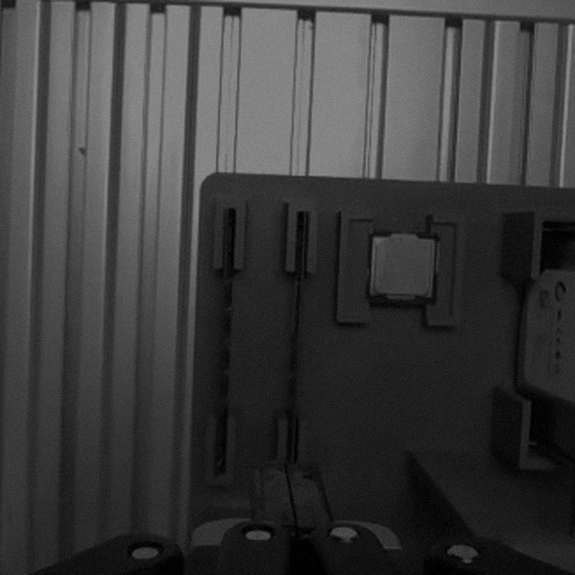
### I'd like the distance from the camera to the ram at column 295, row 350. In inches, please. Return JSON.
{"estimate_in": 14}

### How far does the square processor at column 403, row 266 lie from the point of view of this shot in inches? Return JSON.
{"estimate_in": 14}

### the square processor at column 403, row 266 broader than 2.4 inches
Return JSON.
{"estimate": false}

